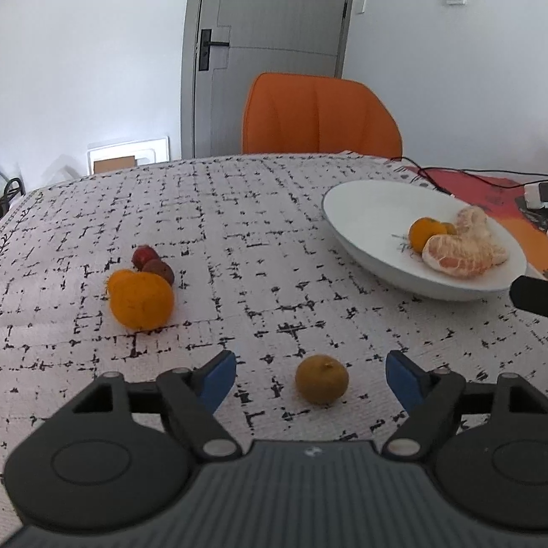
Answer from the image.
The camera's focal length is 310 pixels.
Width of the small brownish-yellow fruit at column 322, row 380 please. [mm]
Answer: Side to side, the width of the small brownish-yellow fruit at column 322, row 380 is about 27 millimeters.
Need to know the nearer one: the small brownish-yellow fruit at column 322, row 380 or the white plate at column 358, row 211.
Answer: When the small brownish-yellow fruit at column 322, row 380 and the white plate at column 358, row 211 are compared by distance to the camera, the closer is the small brownish-yellow fruit.
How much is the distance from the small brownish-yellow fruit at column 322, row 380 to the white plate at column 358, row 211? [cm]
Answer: Straight-line distance, the small brownish-yellow fruit at column 322, row 380 to the white plate at column 358, row 211: 21.2 centimeters.
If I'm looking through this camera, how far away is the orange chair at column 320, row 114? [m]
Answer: Seen from the camera, the orange chair at column 320, row 114 lies at a depth of 0.783 meters.
